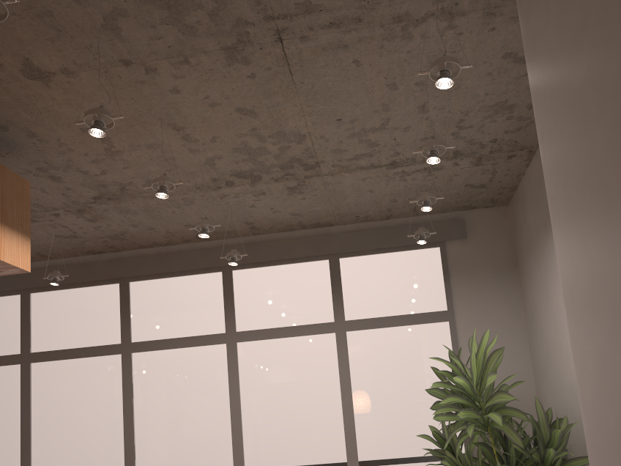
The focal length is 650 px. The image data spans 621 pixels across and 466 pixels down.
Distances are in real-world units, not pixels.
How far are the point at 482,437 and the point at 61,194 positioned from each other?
3.81 metres

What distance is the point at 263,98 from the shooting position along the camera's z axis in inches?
148

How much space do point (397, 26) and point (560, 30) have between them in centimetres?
164

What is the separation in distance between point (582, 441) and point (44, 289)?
16.3 ft

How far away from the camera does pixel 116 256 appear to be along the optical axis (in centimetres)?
631

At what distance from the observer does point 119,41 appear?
10.3 feet

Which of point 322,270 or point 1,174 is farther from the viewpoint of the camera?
point 322,270

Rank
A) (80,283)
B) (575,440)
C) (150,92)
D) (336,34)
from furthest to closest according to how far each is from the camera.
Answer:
(80,283) > (575,440) > (150,92) > (336,34)

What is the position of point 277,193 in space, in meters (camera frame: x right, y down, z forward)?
(-0.26, -0.31, 5.17)

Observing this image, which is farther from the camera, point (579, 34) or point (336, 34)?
point (336, 34)

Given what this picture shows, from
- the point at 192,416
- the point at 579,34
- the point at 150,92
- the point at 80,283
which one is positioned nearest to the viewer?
the point at 579,34

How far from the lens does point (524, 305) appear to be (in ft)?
18.4

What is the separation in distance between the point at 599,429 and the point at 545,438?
2.40 metres

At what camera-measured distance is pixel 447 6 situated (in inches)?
122

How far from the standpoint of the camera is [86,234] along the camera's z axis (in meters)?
5.75

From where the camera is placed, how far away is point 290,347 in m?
5.83

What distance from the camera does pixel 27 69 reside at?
3284mm

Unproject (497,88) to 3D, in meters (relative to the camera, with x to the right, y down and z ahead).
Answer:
(1.08, -0.83, 3.86)

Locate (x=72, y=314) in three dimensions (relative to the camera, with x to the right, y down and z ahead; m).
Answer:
(-2.31, 0.79, 6.20)

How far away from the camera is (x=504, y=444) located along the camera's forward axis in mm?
4342

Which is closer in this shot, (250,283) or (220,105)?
(220,105)

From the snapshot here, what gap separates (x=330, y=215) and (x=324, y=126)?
5.75 ft

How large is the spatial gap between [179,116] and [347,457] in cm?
328
